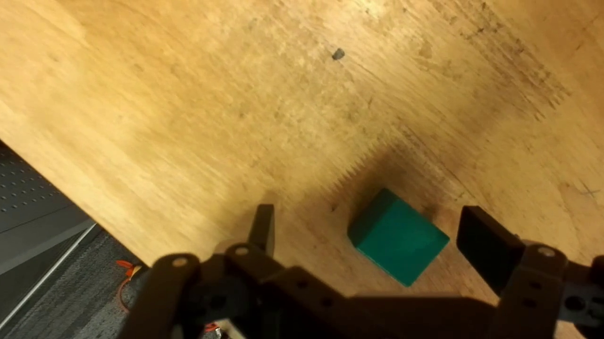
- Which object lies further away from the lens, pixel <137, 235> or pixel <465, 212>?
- Pixel <137, 235>.
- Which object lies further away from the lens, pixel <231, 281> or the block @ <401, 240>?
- The block @ <401, 240>.
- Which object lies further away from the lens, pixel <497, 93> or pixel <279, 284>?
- Pixel <497, 93>.
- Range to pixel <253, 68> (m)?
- 0.172 metres.
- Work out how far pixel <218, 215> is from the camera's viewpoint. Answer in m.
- 0.182 metres.
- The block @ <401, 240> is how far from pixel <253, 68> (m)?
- 0.110 metres.
